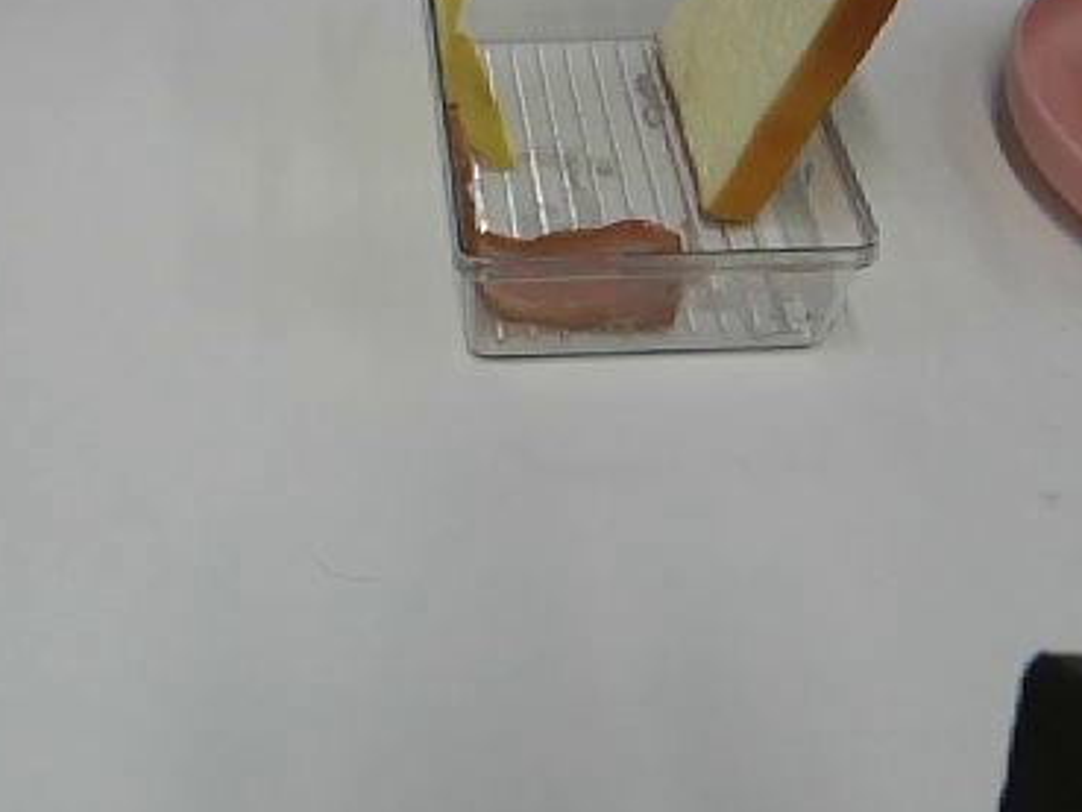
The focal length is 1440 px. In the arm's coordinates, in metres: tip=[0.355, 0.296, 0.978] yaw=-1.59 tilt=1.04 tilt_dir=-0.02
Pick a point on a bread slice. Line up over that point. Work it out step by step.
Bread slice: pixel (775, 21)
Spot straight below the gripper: below the picture
Offset right in the picture ≈ 0.123 m
Offset up in the picture ≈ 0.351 m
Picture right, in the arm's axes = (cos(yaw), sin(yaw)) = (cos(-1.59), sin(-1.59)) = (-0.019, -1.000)
Picture up, in the arm's axes = (-sin(yaw), cos(yaw)) = (1.000, -0.019)
Move = offset right · picture right + offset up · picture up = 0.123 · (-0.019, -1.000) + 0.351 · (1.000, -0.019) = (0.349, -0.130) m
Target = tip + move = (0.355, 0.296) + (0.349, -0.130) = (0.704, 0.166) m
Length of the move = √(0.349² + (-0.130)²) = 0.372 m
Lined up before the move (within 0.02 m)? 0.372 ≥ 0.02, so no
